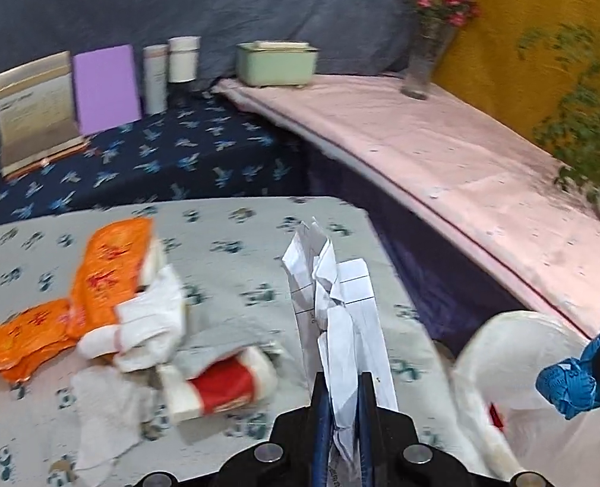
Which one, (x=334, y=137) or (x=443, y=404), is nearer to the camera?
(x=443, y=404)

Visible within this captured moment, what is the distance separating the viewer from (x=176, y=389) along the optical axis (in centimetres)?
22.6

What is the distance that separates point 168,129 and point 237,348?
70.2 centimetres

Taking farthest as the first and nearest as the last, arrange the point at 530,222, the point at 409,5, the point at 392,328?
1. the point at 409,5
2. the point at 530,222
3. the point at 392,328

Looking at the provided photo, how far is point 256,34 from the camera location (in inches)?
36.44

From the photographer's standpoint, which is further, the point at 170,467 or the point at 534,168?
the point at 534,168

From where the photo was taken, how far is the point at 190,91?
957 millimetres

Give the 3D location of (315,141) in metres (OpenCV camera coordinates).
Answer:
(0.027, -0.196, 0.682)

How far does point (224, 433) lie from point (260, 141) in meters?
0.650

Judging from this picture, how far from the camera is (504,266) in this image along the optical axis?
1.410 feet

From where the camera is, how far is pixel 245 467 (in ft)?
0.218

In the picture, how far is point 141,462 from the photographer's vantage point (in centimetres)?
22.9

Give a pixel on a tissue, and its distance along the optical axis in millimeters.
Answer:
(104, 417), 242 millimeters

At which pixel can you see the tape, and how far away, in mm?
(574, 376), 125 mm

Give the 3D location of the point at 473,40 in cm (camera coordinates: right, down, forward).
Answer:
(52.3, -67.6, 94.8)

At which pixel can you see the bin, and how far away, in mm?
(549, 436), 371 mm

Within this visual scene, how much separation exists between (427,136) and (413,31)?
535 millimetres

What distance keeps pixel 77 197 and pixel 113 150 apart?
7.31 inches

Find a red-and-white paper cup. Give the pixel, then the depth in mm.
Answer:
(223,383), 245 mm

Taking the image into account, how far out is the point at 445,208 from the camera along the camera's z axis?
0.497 meters

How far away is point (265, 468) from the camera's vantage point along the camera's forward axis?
0.217 ft
